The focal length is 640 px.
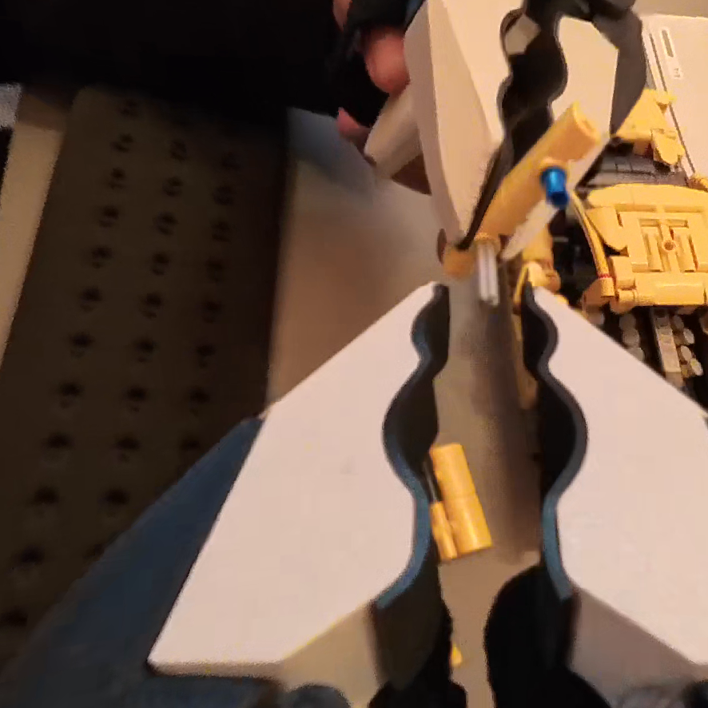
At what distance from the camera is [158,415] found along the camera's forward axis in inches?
11.25

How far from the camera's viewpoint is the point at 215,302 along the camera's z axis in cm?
31.0

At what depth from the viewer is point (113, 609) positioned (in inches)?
2.97

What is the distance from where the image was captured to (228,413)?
29.1 cm

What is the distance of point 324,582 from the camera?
73mm

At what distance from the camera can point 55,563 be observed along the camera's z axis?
0.853 ft

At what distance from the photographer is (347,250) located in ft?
1.129

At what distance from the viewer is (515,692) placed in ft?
0.826

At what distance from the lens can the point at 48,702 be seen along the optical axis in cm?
6.8
